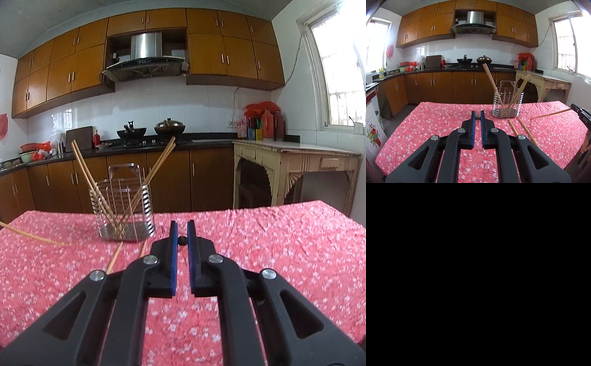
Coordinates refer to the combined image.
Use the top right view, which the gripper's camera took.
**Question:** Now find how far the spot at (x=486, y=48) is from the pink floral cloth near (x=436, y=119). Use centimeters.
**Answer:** My estimate is 195.6cm.

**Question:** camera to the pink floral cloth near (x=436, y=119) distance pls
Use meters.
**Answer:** 0.358m.

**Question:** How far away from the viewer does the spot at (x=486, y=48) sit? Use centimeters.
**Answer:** The spot at (x=486, y=48) sits about 188.3cm away.

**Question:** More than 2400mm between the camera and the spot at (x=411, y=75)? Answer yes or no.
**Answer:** No.

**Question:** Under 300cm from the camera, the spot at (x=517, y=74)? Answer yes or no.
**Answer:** Yes.

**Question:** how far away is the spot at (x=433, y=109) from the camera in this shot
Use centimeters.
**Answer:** Approximately 43.4cm.

